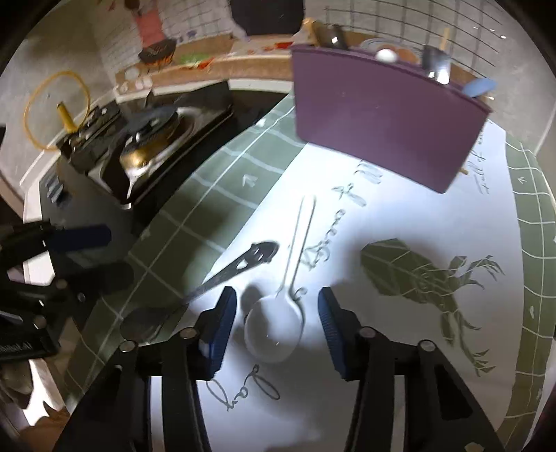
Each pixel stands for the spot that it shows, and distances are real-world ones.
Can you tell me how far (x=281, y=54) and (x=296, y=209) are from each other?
0.342 m

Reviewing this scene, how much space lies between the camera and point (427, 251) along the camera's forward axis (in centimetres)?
14.2

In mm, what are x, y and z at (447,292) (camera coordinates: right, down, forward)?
(132, 43, 122)

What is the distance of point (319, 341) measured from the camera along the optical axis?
11.9cm

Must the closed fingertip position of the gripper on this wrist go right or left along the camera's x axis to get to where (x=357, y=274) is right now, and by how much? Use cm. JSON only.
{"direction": "right", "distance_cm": 5.5}

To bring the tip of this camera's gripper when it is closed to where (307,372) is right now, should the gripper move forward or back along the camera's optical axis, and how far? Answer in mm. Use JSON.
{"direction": "back", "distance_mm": 19}

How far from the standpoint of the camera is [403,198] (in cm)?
17.1

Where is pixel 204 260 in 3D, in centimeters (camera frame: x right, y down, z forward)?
(-5.5, 1.8, 15.5)

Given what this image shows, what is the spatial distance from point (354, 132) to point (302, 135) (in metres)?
0.061

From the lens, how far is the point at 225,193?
0.185 meters

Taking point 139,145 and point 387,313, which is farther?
point 139,145

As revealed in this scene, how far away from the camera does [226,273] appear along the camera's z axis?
148mm

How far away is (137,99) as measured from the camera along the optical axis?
454 mm

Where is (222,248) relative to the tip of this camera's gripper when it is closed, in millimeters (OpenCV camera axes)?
(-43, -27, 30)

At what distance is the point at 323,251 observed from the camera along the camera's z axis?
152 mm

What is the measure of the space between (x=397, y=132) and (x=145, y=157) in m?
0.282

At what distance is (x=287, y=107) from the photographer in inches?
10.08

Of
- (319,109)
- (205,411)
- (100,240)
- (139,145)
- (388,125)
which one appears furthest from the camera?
(139,145)

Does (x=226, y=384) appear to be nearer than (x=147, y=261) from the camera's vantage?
Yes

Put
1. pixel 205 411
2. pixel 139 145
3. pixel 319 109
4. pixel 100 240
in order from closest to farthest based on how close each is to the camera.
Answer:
1. pixel 205 411
2. pixel 100 240
3. pixel 319 109
4. pixel 139 145

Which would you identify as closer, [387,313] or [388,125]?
[387,313]

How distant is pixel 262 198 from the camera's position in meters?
0.182

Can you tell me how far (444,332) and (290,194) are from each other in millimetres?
169

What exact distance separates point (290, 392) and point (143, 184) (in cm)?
23.1

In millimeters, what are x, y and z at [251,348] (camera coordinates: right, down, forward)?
(-16, 71, 121)

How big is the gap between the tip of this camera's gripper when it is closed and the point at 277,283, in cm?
1.3

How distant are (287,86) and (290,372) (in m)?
0.409
